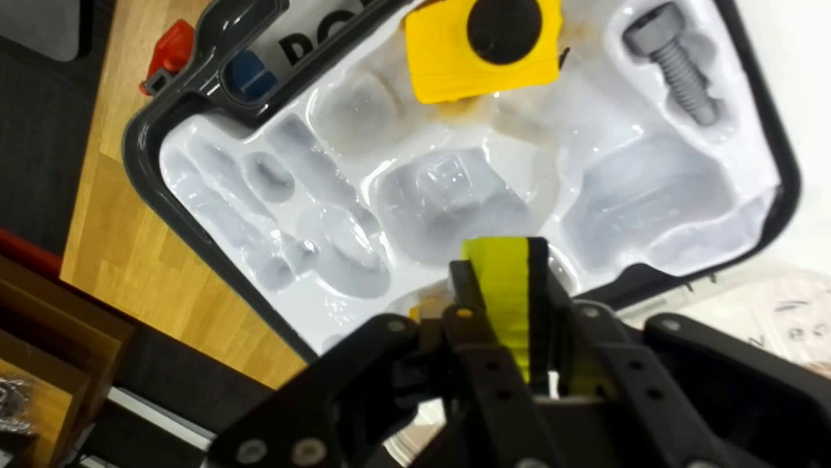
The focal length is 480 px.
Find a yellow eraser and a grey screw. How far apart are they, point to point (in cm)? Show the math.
Yellow eraser: at (454, 26), depth: about 18.9 cm
Grey screw: at (653, 34), depth: about 17.9 cm
Offset across the image: about 7.4 cm
Depth offset = 18.9 - 17.9 = 1.0 cm
Distance = sqrt(offset across the image^2 + depth offset^2) = sqrt(7.4^2 + 1.0^2) = 7.5 cm
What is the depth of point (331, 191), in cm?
24.1
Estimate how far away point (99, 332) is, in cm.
144.9
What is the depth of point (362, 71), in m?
0.209
